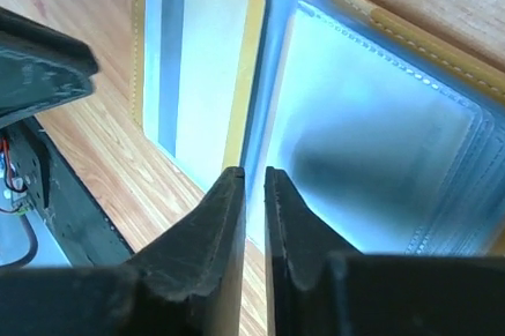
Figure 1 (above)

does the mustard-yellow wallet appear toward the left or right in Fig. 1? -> right
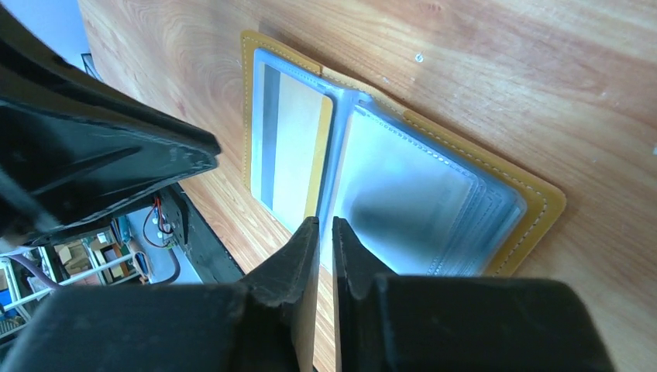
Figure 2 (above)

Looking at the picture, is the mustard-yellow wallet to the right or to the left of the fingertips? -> right
